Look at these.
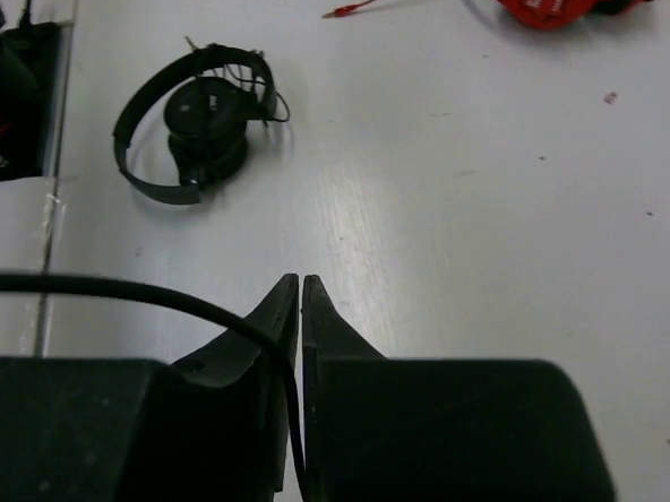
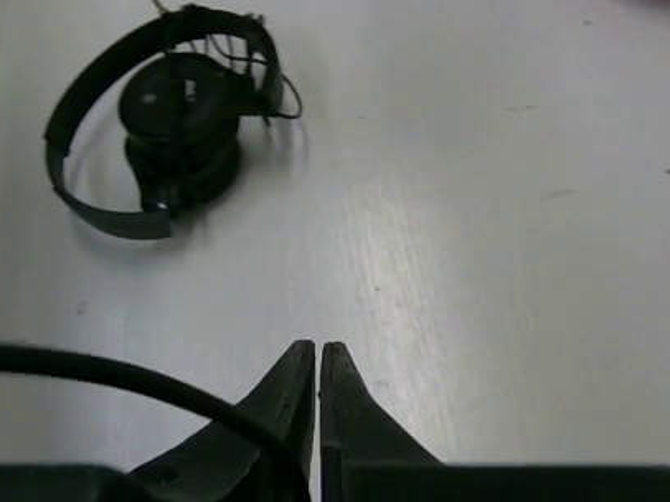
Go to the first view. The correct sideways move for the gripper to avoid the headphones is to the right.
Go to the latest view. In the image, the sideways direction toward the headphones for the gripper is left.
